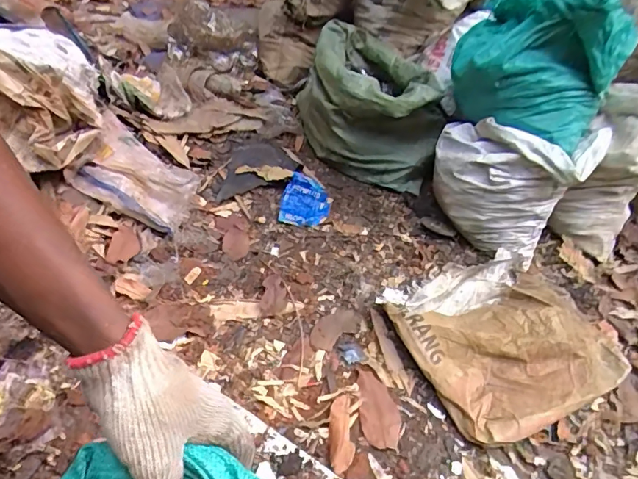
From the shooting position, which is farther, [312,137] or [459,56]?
[312,137]

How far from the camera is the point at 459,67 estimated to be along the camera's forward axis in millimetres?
1127

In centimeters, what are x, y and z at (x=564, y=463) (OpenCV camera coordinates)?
(42.0, 38.3, 80.6)

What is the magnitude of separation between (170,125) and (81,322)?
1.07m

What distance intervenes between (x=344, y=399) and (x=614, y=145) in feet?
2.65

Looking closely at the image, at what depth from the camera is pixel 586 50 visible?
3.119 ft

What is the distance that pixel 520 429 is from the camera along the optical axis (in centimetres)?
80.2

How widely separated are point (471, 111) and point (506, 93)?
0.383ft

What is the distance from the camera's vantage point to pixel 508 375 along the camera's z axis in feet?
2.88

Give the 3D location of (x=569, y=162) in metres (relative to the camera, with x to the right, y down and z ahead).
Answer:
(0.503, -0.155, 0.949)

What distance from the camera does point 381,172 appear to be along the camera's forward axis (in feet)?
4.20

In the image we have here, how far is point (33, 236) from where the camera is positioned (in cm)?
28.3

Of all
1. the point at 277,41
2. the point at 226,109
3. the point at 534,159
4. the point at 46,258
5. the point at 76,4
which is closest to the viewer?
the point at 46,258

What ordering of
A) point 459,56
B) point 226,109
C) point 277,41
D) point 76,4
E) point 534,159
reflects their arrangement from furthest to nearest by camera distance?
1. point 76,4
2. point 277,41
3. point 226,109
4. point 459,56
5. point 534,159

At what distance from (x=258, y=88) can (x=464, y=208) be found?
749mm

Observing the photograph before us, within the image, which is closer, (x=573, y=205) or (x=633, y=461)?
(x=633, y=461)

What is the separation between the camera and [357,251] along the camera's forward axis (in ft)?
3.71

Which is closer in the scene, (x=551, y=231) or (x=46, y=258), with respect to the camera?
(x=46, y=258)

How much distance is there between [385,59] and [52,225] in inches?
46.80

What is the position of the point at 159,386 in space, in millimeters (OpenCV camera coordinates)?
(-107, 98, 313)

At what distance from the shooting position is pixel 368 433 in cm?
80.8

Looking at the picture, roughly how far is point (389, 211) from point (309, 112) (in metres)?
0.41

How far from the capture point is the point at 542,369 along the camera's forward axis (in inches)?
34.46
